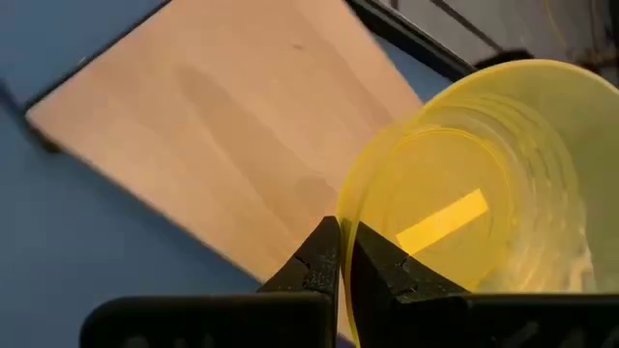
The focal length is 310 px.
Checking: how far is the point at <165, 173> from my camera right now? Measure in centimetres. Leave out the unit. 15.5
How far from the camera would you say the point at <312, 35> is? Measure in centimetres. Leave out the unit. 22.9
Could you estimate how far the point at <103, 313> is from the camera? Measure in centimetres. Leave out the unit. 3.5
